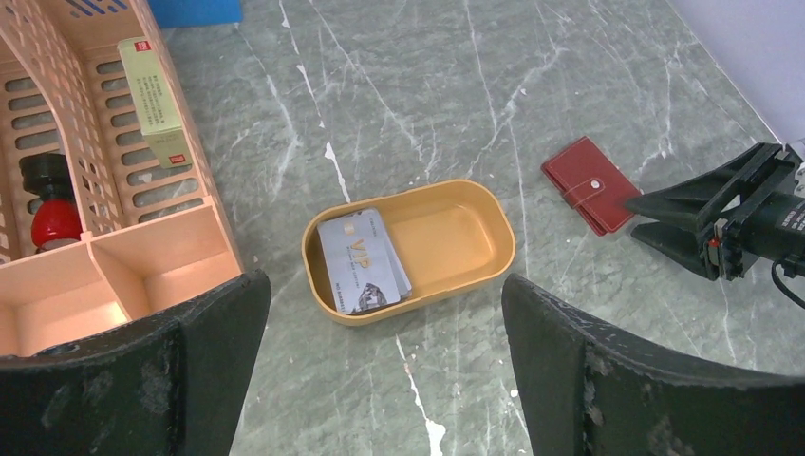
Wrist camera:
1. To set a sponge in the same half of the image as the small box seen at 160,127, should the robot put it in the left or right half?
left
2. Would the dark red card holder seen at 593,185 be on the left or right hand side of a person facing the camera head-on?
left
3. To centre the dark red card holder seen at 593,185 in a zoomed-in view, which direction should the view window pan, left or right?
right
